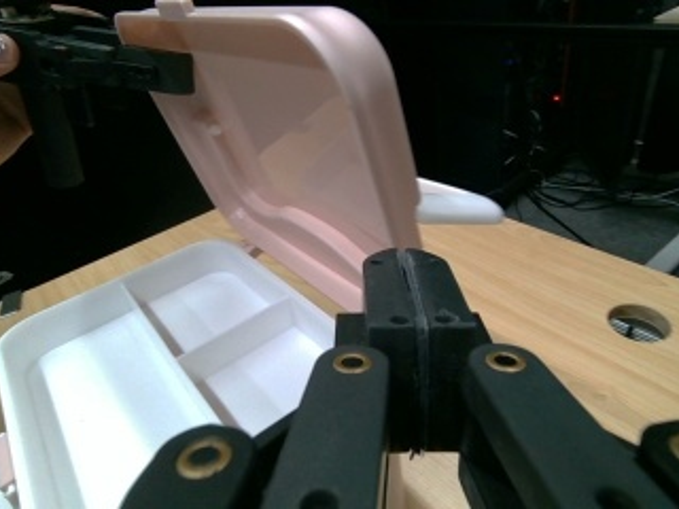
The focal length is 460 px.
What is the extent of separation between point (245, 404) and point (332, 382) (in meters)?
0.205

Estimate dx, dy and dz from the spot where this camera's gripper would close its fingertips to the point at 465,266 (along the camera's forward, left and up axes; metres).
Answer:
(0.386, -0.123, -0.006)

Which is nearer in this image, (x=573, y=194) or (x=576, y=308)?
(x=576, y=308)

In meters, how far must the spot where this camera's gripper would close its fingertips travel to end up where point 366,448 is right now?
0.062

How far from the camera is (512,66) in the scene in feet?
5.359

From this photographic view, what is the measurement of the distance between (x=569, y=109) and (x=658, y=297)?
1.829 m

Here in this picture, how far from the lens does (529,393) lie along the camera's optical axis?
0.061m

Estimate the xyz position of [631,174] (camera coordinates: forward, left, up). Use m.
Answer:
(1.923, -1.265, 0.345)

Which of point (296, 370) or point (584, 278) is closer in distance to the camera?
point (296, 370)

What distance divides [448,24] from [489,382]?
141.2 cm

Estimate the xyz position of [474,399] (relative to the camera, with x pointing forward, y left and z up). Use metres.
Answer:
(0.067, -0.020, -0.021)

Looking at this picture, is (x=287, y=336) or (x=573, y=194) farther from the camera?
(x=573, y=194)

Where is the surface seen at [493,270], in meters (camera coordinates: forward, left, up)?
(0.484, -0.164, -0.017)

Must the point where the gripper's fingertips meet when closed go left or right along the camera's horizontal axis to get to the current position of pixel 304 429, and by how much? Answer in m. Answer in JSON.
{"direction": "left", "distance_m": 0.019}

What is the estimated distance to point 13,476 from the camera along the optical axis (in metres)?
0.208

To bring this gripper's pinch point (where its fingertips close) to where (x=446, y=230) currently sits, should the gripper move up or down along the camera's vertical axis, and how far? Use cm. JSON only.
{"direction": "up", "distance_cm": 3.7}

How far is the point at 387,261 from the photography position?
115 mm

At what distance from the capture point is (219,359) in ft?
0.893

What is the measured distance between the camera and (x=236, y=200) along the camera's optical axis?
0.359 m

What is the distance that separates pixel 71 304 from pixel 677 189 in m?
2.052

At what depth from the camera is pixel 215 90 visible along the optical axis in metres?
0.284

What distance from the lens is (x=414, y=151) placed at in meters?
1.733

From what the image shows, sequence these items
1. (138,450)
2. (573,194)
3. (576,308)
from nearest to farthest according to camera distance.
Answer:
(138,450), (576,308), (573,194)

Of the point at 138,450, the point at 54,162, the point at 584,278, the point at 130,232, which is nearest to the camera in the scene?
the point at 138,450

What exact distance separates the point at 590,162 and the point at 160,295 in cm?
187.1

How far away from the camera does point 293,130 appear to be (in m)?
0.240
